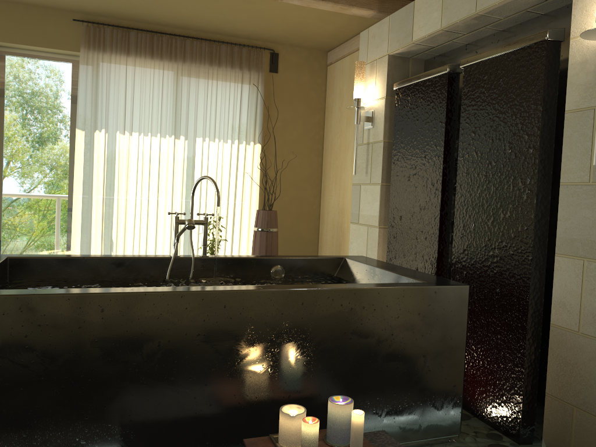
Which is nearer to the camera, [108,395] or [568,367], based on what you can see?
[108,395]

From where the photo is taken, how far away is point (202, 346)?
1963 mm

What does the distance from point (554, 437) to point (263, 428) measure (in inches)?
49.6

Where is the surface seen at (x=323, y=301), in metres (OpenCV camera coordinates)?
(0.11, 0.36, 2.13)

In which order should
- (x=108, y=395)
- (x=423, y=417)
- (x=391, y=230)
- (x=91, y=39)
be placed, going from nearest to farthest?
(x=108, y=395)
(x=423, y=417)
(x=391, y=230)
(x=91, y=39)

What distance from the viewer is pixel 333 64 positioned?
210 inches

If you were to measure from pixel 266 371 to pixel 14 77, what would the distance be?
4.00 m

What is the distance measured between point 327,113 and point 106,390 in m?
4.12

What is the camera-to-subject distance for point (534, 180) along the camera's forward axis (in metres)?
2.40

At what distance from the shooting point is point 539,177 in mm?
2385

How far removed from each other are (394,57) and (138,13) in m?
2.36

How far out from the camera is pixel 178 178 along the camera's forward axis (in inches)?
197

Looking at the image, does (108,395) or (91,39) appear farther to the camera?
(91,39)

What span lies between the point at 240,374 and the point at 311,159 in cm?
370

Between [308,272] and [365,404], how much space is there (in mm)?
1062

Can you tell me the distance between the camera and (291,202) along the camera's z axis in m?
5.44

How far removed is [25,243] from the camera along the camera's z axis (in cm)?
474

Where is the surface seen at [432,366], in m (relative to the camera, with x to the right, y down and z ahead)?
(0.61, 0.69, 2.34)

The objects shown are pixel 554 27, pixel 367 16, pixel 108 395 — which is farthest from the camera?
pixel 367 16

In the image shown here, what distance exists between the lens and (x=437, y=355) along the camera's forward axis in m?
2.34

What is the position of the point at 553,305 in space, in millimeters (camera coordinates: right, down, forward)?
(1116, 395, 2257)

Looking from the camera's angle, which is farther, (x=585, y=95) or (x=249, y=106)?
(x=249, y=106)

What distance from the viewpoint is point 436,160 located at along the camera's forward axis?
311 cm
